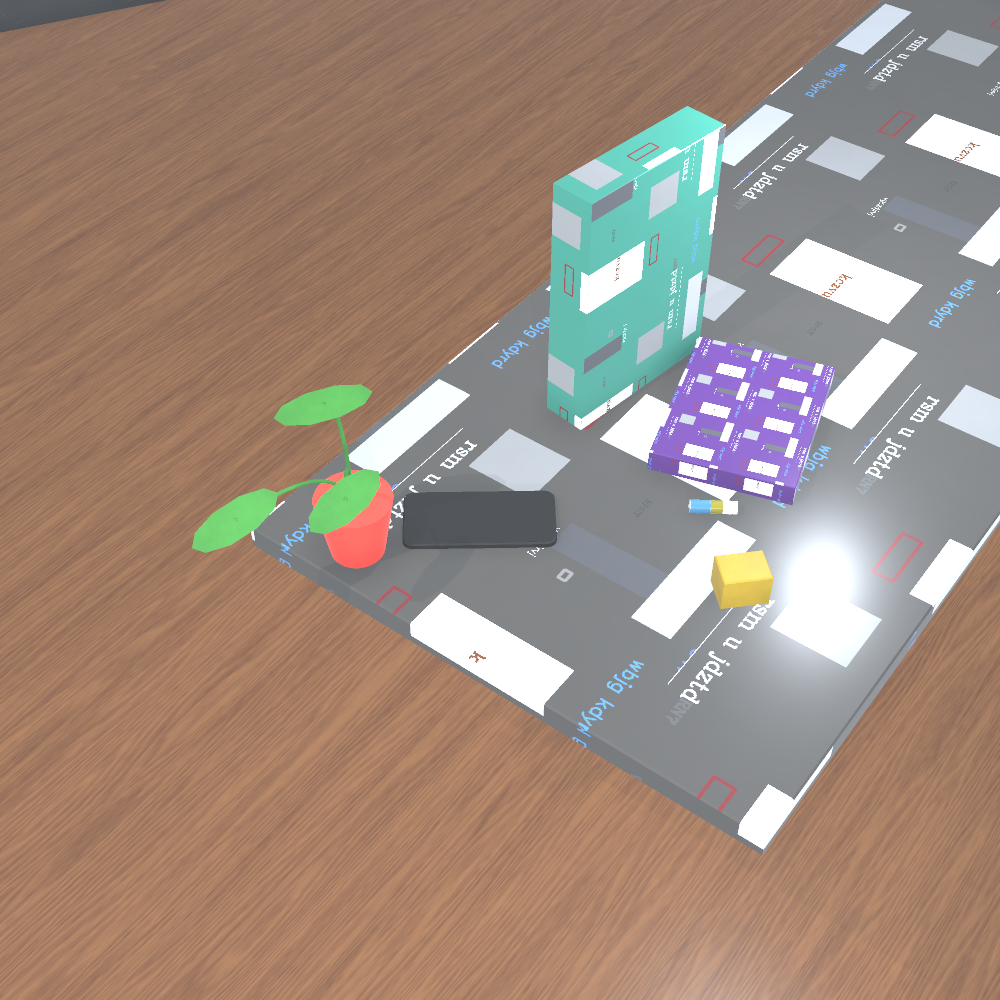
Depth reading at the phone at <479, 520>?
5.0 feet

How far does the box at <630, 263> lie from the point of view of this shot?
5.0 feet

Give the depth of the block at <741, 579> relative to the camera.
4.7 feet

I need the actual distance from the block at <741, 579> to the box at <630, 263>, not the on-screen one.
1.2 feet

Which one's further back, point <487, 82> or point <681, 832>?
point <487, 82>

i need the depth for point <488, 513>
5.1 feet

